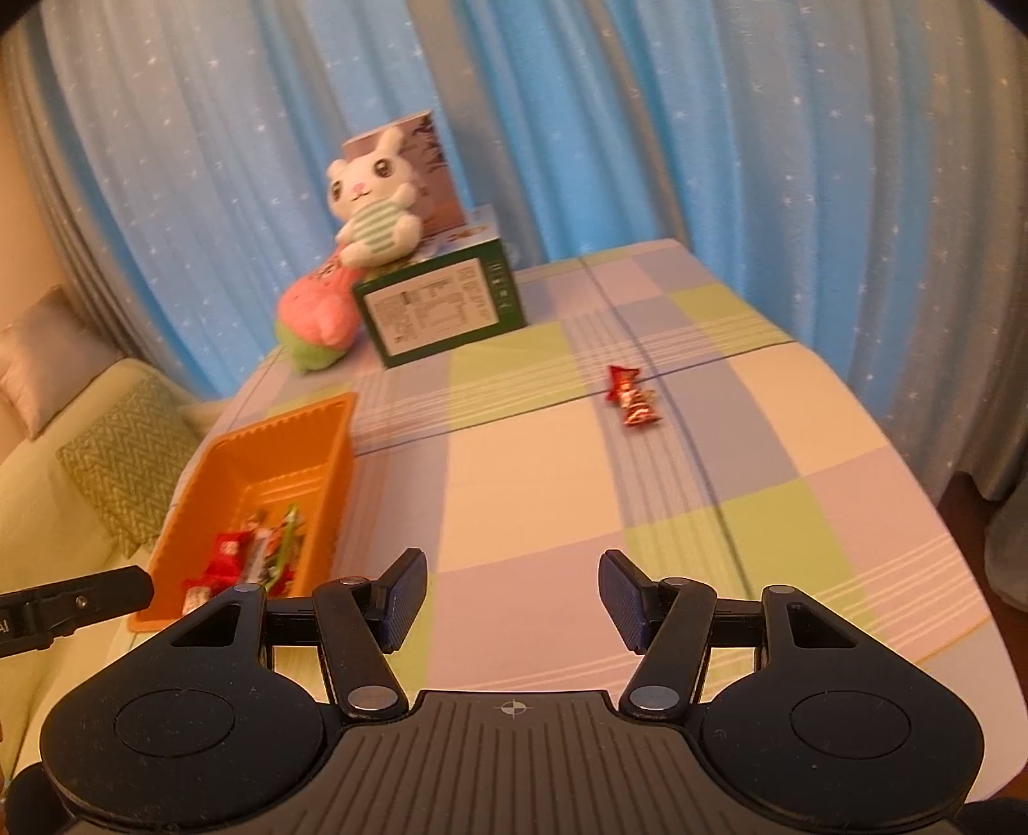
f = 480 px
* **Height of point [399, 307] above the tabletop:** 80 millimetres
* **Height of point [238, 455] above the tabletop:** 45 millimetres
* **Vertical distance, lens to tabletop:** 288 millimetres
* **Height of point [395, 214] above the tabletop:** 190 millimetres
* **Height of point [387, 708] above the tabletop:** 233 millimetres
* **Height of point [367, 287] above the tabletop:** 120 millimetres
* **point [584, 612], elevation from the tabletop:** 0 millimetres
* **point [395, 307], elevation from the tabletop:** 82 millimetres
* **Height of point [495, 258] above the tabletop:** 102 millimetres
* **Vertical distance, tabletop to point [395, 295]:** 98 millimetres
